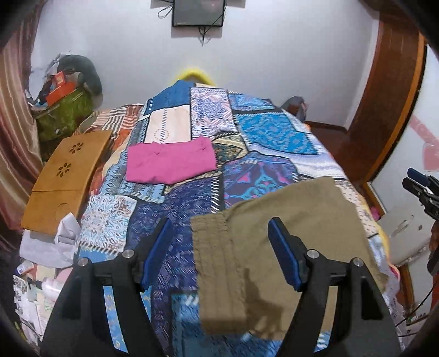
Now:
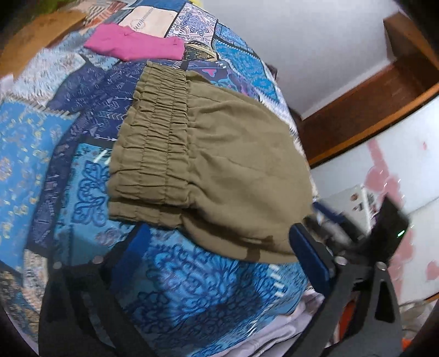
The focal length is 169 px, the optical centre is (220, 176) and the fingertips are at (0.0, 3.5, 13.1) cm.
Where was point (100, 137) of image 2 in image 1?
[184, 288]
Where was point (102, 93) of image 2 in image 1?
[169, 245]
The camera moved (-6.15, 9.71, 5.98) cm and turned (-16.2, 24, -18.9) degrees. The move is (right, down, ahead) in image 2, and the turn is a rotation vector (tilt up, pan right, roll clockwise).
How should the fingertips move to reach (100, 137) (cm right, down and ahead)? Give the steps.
In image 1: (184, 288)
Lens distortion: too large to triangulate
Depth ≈ 11.6 cm
Right of the camera ≈ -10.4 cm
Down from the camera ≈ -3.4 cm
Offset = (right, down, depth) − fingertips = (-10.4, -3.4, 11.6) − (0.0, 3.5, 13.1) = (-10.4, -6.9, -1.5) cm
Is that point where the fingertips would close? no
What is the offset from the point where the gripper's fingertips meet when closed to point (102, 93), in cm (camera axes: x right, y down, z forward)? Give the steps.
In image 1: (169, 245)
Lens distortion: too large to triangulate
Depth ≈ 15.2 cm
Right of the camera ≈ -14.6 cm
Down from the camera ≈ -10.3 cm
Offset = (right, down, depth) − fingertips = (-14.6, -10.3, 15.2) − (0.0, 3.5, 13.1) = (-14.6, -13.8, 2.1) cm
Is that point where the fingertips would close? no
